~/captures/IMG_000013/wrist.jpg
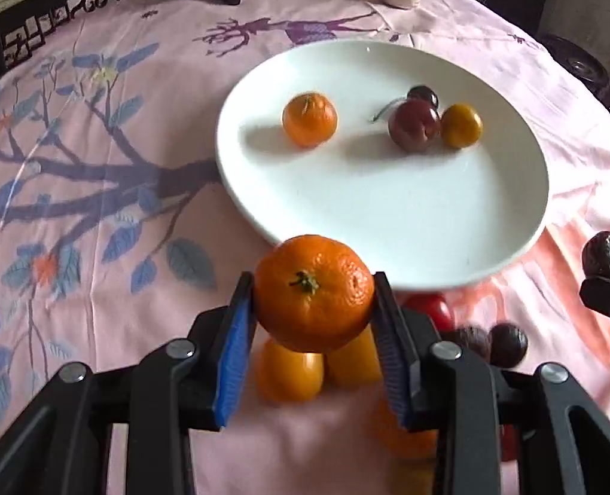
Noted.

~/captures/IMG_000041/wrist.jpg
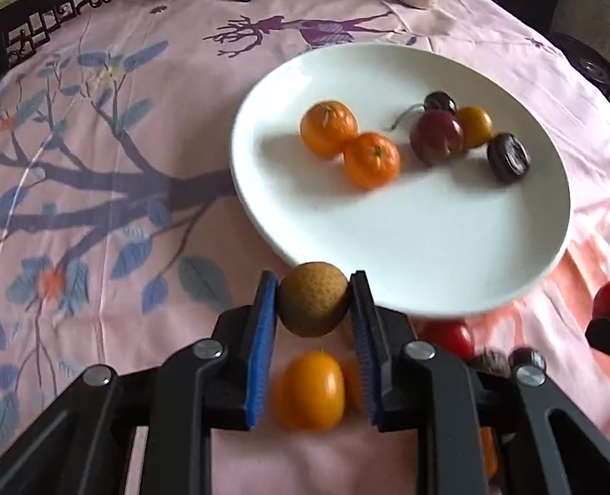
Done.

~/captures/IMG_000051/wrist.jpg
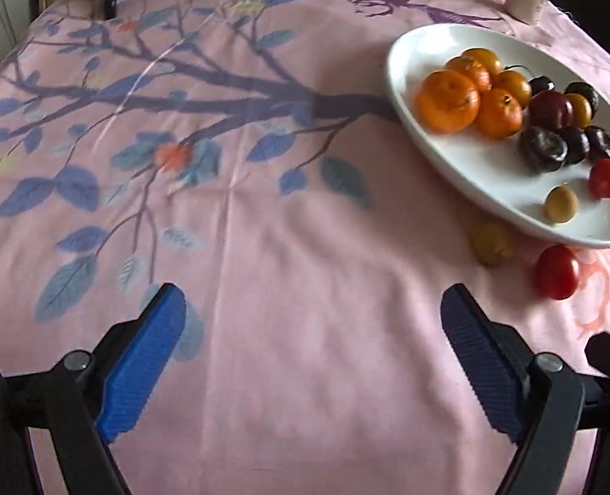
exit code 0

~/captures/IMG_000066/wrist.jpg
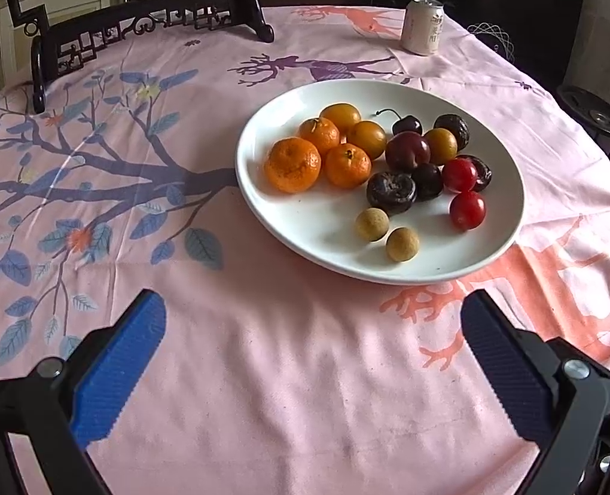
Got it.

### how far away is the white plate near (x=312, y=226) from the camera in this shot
279mm.

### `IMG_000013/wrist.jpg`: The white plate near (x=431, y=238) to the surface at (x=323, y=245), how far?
146mm.

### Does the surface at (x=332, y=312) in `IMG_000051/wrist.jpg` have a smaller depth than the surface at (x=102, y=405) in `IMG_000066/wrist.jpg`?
No.

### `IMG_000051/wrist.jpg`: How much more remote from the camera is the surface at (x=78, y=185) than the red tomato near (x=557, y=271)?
30mm.

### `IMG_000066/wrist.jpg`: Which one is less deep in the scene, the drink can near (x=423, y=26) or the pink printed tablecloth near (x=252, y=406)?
The pink printed tablecloth.

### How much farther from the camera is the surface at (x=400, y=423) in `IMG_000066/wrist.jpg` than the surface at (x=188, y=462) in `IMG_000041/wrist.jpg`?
144mm.

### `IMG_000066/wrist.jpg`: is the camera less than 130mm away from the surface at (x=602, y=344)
No.

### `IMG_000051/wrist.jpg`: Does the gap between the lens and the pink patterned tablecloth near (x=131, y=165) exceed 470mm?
No.

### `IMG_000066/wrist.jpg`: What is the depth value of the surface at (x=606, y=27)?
934mm.

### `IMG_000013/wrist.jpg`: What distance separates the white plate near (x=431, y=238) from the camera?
233mm.

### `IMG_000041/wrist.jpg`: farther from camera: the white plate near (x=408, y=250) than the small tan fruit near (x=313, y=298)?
Yes.

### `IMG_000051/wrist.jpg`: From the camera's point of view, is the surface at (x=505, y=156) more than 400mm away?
No.

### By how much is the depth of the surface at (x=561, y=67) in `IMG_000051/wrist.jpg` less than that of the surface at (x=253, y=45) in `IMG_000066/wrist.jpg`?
218mm.

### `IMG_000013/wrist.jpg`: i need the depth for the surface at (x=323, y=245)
110mm.

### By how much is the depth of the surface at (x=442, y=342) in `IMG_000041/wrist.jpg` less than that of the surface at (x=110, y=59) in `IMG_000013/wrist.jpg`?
155mm.

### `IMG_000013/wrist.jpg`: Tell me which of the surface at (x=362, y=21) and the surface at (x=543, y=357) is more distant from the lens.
The surface at (x=362, y=21).

